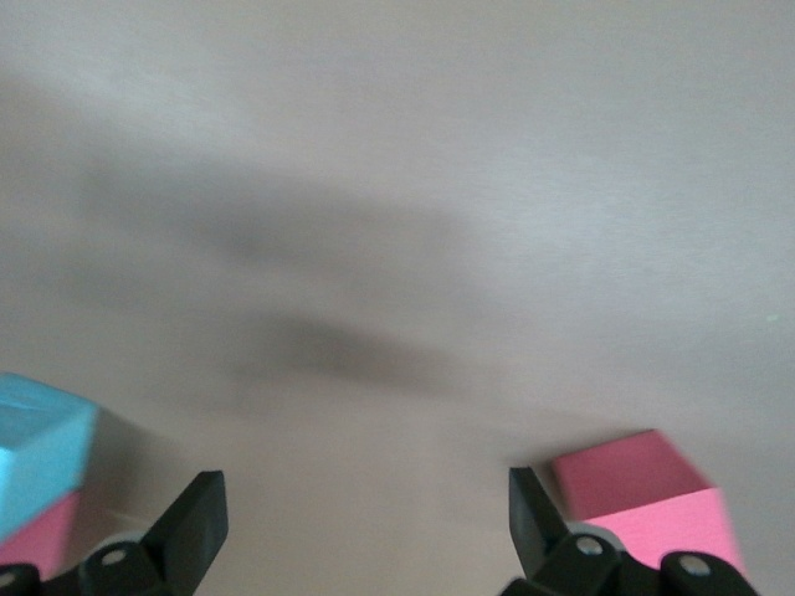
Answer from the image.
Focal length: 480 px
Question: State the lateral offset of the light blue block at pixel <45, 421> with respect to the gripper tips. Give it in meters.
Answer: For the light blue block at pixel <45, 421>: 0.186 meters to the left.

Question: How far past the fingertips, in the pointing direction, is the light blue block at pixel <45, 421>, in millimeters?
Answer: 101 millimeters more.

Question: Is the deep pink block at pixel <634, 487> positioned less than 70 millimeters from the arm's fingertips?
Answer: No

